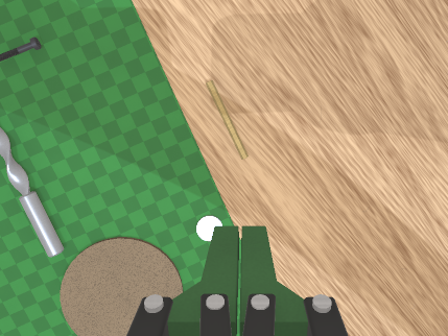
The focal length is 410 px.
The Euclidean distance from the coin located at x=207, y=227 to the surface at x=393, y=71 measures 20.3 cm.
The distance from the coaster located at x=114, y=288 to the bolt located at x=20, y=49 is 20.4 cm.
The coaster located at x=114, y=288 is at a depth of 35.5 cm.
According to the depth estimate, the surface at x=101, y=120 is 33.5 cm from the camera.
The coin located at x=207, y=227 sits 35.1 cm from the camera.
